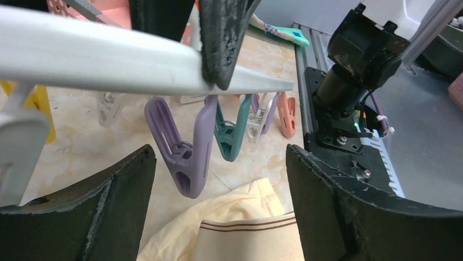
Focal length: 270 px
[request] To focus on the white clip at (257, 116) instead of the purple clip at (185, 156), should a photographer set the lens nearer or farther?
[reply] farther
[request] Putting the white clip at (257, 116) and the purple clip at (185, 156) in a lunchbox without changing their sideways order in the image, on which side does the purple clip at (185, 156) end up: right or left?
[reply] left
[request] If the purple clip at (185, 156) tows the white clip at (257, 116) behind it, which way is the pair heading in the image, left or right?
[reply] left
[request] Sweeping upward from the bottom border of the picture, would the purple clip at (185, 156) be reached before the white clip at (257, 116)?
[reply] yes
